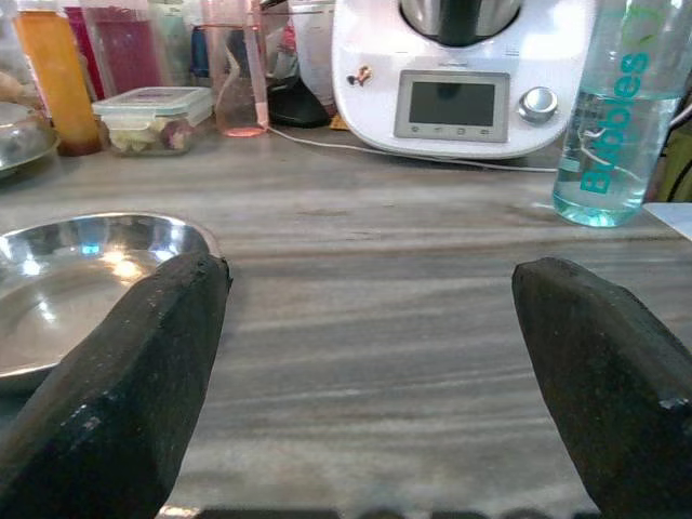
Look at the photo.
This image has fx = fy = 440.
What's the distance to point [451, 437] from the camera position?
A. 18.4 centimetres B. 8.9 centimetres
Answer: A
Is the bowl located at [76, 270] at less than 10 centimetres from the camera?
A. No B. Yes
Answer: A
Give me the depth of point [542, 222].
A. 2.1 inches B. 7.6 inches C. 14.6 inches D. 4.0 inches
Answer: C
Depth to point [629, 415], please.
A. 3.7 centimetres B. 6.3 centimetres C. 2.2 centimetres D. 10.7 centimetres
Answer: B
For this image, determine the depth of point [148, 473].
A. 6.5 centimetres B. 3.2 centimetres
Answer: A
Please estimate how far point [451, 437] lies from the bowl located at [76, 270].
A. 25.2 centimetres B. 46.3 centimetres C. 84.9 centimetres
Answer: A
